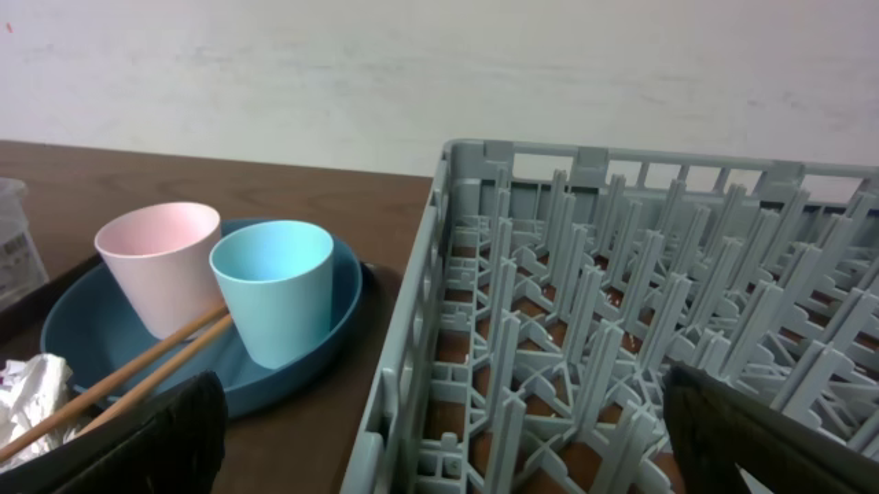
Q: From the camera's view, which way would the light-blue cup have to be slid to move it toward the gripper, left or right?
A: right
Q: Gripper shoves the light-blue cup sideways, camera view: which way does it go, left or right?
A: left
